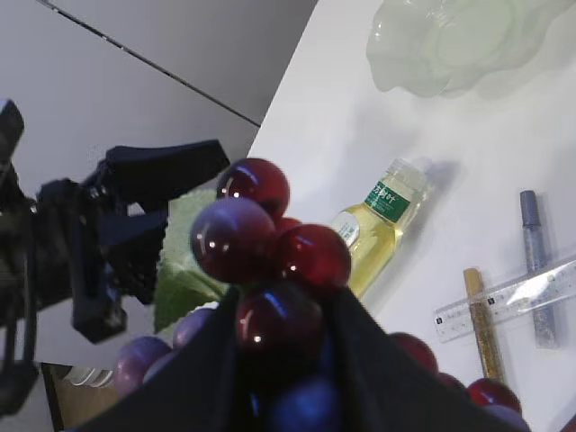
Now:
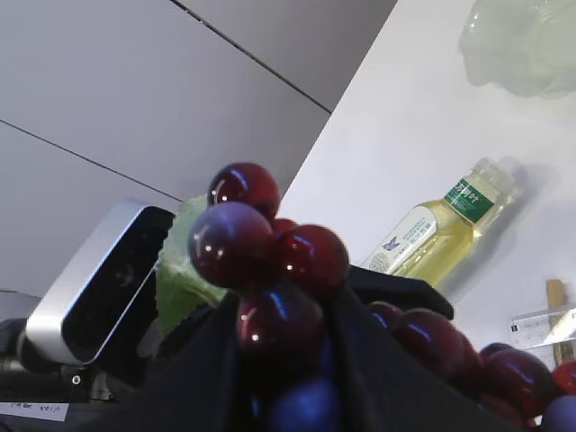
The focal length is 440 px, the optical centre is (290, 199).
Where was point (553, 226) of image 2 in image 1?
[464, 218]
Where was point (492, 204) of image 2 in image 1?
[409, 203]
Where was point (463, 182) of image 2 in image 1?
[379, 184]
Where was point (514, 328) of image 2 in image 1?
[439, 321]
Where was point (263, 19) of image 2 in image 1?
[180, 37]
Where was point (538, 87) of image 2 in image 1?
[438, 88]
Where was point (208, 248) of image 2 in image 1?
moved
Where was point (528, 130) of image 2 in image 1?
[435, 129]
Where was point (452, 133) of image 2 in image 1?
[368, 138]
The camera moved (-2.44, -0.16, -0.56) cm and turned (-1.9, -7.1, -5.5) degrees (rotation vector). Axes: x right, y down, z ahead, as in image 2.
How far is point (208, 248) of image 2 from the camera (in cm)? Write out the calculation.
Same point in image 1: it moved, so can't triangulate
Depth by eye ≈ 9.8 cm
